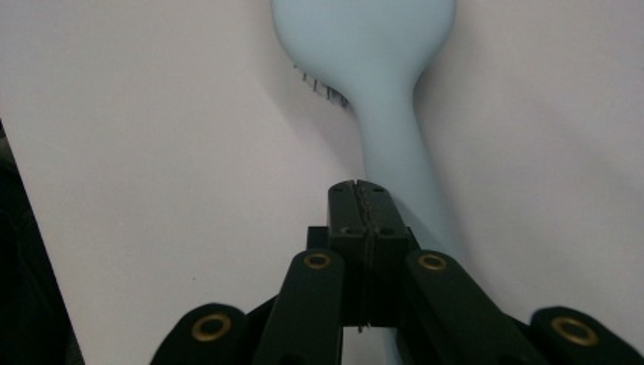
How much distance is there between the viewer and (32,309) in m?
0.208

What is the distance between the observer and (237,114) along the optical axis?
159mm

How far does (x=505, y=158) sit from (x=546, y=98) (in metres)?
0.034

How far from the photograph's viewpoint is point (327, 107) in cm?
15.3

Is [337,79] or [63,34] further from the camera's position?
[63,34]

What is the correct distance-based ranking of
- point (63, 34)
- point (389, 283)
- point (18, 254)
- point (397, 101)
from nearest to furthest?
point (389, 283) → point (397, 101) → point (63, 34) → point (18, 254)

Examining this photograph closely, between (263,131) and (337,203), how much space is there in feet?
0.257

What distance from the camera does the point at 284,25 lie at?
0.128 metres

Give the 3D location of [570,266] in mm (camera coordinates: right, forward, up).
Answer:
(90, 119, -31)

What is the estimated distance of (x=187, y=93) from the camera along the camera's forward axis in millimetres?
167

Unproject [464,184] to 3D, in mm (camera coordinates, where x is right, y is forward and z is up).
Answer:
(58, 134, -1)

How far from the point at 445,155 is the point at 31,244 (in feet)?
0.883

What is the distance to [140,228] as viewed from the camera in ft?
0.485

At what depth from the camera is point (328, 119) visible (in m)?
0.151

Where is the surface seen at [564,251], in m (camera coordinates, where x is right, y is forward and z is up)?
(0.089, 0.121, -0.026)

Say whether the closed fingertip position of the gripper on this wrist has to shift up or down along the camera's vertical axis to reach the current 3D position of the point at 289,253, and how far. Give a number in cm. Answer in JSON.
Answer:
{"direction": "down", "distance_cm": 2.2}

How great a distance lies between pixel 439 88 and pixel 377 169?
72mm

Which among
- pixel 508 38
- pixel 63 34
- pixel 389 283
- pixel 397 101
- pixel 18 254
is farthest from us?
pixel 18 254

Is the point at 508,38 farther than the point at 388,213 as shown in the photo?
Yes

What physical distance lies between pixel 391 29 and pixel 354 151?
0.164 ft

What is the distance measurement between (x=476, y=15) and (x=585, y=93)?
59 mm

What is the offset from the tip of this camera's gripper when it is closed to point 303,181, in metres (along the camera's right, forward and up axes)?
(-0.017, 0.032, 0.007)

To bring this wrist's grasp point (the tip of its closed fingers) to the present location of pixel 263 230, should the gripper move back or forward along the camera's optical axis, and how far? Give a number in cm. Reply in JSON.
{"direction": "forward", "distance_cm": 2.7}

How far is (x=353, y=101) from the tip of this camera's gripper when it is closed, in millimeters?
41

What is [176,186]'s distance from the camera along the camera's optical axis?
0.152 m

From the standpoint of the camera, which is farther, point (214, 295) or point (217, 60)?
point (217, 60)

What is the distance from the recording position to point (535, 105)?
139 mm
